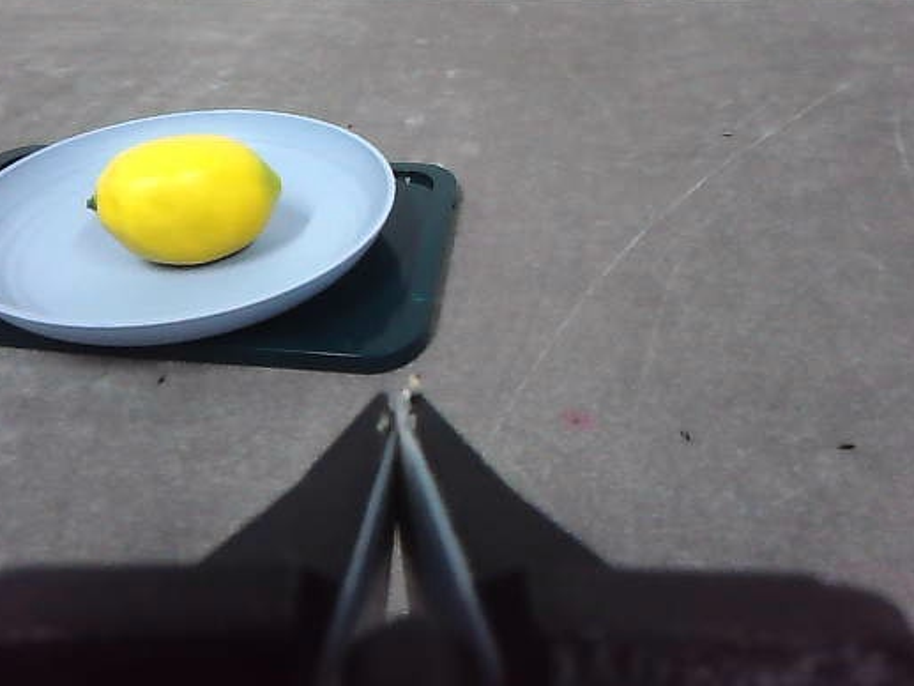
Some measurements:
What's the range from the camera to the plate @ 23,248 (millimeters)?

369

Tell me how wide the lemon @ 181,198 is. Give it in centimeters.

7.7

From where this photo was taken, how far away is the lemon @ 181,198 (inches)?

13.0

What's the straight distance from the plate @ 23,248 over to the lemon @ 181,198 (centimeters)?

9.4

